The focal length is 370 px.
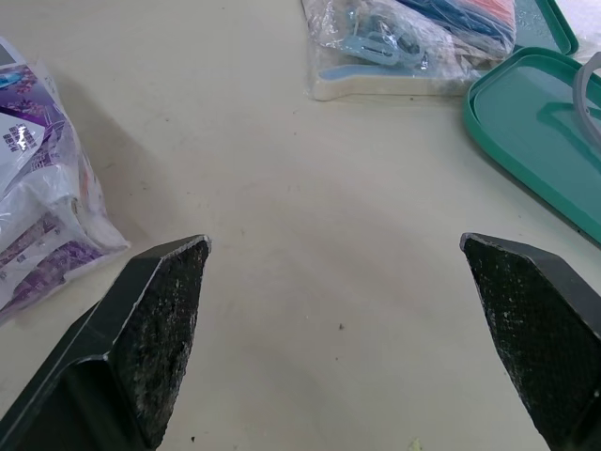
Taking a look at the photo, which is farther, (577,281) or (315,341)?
(315,341)

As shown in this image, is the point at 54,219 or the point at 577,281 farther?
the point at 54,219

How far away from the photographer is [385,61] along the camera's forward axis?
266 millimetres

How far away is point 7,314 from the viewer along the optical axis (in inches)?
5.22

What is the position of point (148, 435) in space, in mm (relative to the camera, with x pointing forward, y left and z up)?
(65, 28, -38)

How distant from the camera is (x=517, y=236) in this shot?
22.0 centimetres

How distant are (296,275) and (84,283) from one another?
8.8 cm

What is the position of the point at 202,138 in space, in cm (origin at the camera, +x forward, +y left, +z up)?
(21.2, 5.8, 5.1)

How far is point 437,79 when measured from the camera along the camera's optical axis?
26.4cm

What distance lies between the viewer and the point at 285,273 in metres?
0.168

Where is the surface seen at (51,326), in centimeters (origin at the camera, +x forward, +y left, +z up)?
(13.4, 9.3, -3.7)

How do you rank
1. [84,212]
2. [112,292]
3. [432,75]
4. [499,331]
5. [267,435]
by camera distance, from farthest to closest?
[432,75] > [84,212] > [267,435] > [499,331] > [112,292]

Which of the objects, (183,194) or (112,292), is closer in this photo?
(112,292)

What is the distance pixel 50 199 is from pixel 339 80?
19.7 centimetres

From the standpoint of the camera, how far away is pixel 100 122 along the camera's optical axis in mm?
201

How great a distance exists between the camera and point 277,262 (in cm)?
17.1

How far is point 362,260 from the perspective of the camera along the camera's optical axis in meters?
0.180

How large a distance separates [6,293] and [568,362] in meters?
0.166

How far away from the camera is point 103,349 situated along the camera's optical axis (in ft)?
0.182

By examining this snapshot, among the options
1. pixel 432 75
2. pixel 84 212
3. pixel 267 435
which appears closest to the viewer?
pixel 267 435

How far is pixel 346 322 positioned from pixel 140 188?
0.387 ft

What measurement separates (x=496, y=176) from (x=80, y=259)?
0.253m

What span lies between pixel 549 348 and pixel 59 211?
15.0 cm
